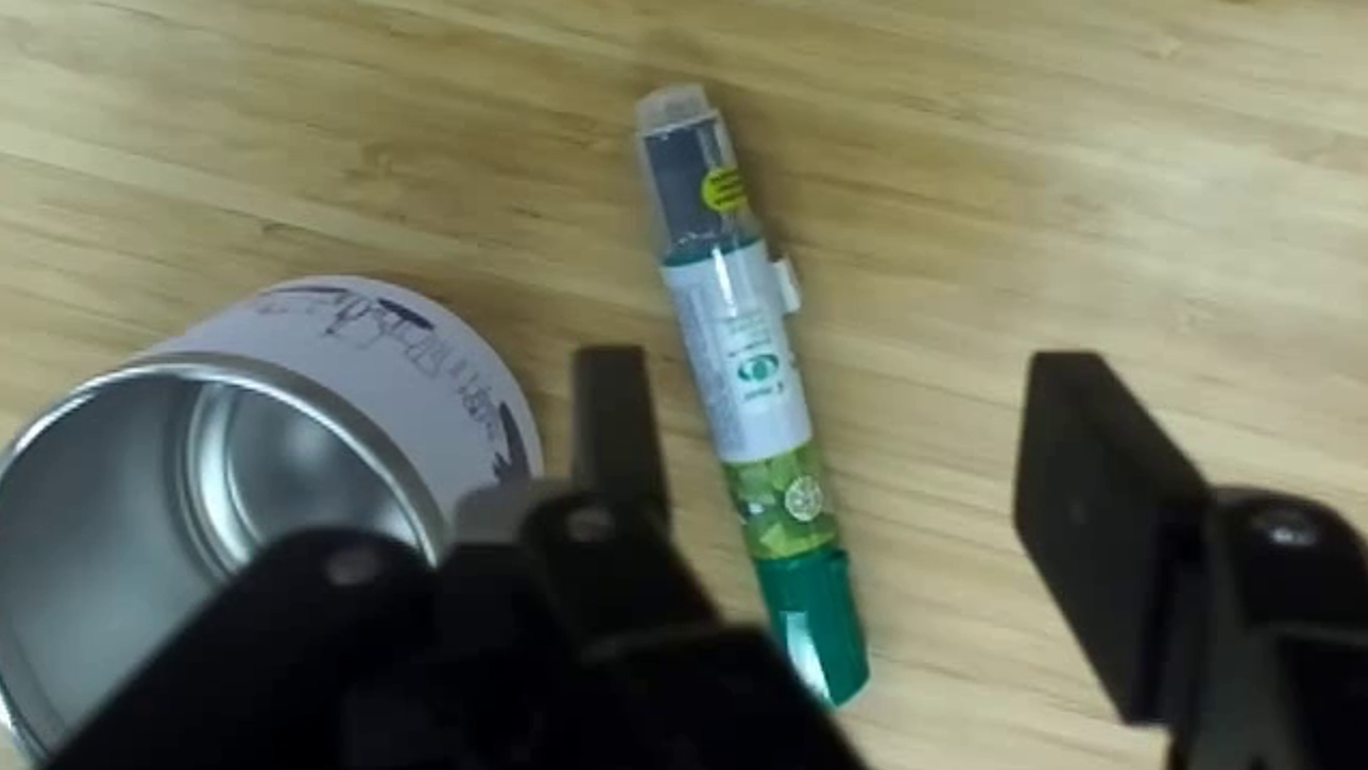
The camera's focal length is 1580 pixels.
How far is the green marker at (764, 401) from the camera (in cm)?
32.1
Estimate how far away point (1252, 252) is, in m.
0.308
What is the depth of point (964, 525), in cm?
32.7
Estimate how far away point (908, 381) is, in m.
0.324
